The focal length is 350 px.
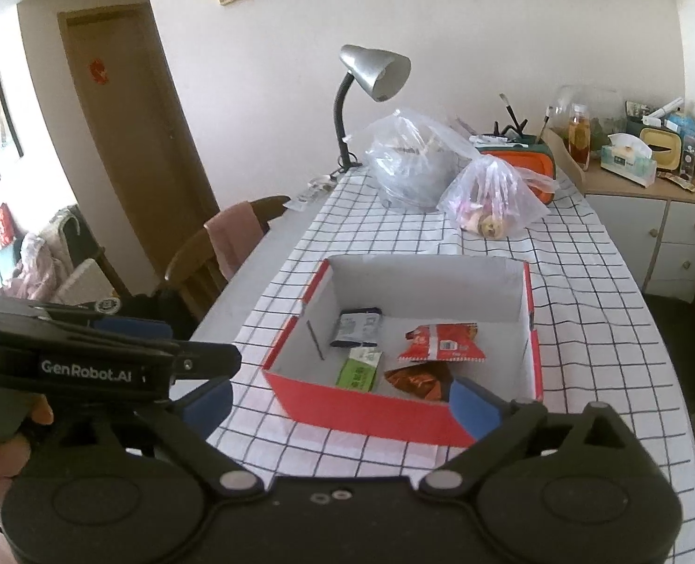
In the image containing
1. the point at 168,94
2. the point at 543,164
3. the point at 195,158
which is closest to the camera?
the point at 543,164

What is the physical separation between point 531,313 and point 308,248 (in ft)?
1.63

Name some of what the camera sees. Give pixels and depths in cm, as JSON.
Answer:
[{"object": "red cardboard box", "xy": [363, 409], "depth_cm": 31.8}, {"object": "grey snack packet", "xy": [357, 327], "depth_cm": 49.0}, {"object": "red packet", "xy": [443, 343], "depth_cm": 38.6}, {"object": "green bar", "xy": [360, 369], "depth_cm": 42.6}, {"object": "brown foil packet", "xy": [418, 378], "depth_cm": 35.7}]

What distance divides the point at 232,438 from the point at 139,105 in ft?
8.19

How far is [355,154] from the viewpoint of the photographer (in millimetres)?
1046

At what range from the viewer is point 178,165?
7.751 ft

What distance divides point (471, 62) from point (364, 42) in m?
0.32

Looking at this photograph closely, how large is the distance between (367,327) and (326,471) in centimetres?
21.0

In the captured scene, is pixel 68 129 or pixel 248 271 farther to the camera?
pixel 68 129

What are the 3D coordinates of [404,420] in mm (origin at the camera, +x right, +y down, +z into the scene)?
(55, 133, 313)

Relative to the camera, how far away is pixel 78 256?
1545 mm

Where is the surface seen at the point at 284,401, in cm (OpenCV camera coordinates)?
(-6.9, 13.2, 36.5)

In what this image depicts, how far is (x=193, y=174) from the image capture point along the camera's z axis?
2483 mm

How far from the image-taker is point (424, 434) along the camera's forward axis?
0.33 meters

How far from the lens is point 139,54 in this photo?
5.981 feet

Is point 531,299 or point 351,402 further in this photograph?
point 531,299

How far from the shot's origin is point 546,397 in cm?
34.8

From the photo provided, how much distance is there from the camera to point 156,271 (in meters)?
2.16
